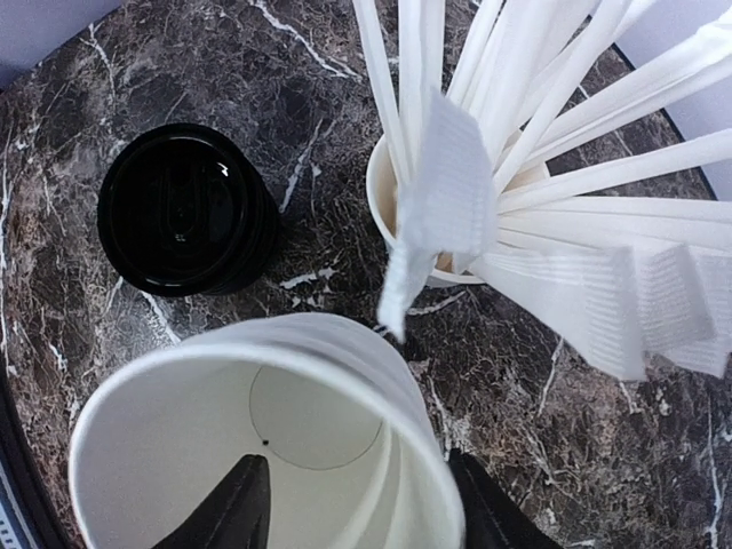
The approach-axis offset between the TCP and the black lid near (178,214) is 12.8 centimeters.
To center the black lid near (178,214) on the tool axis, the gripper moves 9.6 centimeters to the left and 3.2 centimeters up.
